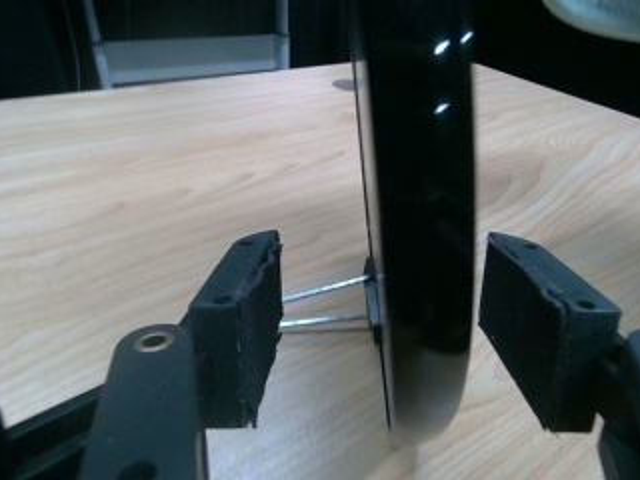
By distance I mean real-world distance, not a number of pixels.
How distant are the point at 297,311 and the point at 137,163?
19.5 centimetres

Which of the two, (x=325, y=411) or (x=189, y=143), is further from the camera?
(x=189, y=143)

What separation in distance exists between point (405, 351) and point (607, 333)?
0.108 feet

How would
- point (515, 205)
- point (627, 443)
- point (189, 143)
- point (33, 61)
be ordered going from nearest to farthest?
point (627, 443) → point (515, 205) → point (189, 143) → point (33, 61)

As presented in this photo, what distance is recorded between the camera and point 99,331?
202mm

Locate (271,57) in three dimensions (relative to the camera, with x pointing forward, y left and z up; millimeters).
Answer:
(1823, 203, 769)

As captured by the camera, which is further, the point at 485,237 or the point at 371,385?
the point at 485,237

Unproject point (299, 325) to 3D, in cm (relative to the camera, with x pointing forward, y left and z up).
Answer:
(21.1, 1.0, -4.1)

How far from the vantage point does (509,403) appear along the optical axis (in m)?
0.180

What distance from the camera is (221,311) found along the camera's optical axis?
2.78 inches

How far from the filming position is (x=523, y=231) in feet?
0.938

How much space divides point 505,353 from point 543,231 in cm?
22.8

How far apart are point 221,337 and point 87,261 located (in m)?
0.201

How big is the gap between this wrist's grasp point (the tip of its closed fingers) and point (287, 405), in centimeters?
9.3

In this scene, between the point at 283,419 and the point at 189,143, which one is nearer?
the point at 283,419

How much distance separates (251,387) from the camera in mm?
79

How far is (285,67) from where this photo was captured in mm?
1847

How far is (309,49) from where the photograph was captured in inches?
72.14

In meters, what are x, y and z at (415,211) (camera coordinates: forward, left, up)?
(0.060, -0.013, 0.004)

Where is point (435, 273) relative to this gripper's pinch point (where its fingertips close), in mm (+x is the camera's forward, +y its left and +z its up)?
(-49, -1, 2)

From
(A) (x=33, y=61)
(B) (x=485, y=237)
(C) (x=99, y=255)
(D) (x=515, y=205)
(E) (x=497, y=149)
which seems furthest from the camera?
(A) (x=33, y=61)

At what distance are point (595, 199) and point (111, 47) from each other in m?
1.726

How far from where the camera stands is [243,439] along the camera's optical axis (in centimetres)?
16.4

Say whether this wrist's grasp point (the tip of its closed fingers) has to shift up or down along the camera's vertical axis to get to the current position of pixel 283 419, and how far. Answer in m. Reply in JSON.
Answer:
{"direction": "down", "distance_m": 0.064}

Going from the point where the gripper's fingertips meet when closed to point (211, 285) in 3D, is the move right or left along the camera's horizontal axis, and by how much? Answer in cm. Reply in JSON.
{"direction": "left", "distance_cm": 3.5}

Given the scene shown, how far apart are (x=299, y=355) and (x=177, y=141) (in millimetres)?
244

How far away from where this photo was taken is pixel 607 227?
0.973 feet
